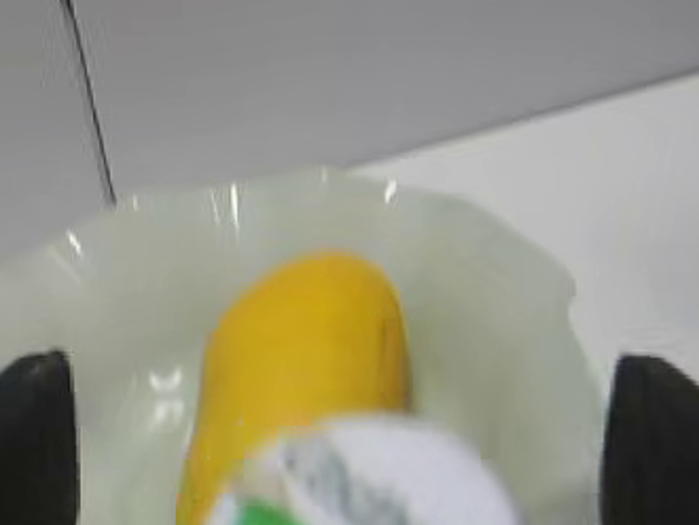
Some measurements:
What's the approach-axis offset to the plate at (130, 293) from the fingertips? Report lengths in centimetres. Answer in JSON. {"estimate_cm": 23}
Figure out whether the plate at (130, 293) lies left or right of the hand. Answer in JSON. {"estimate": "left"}
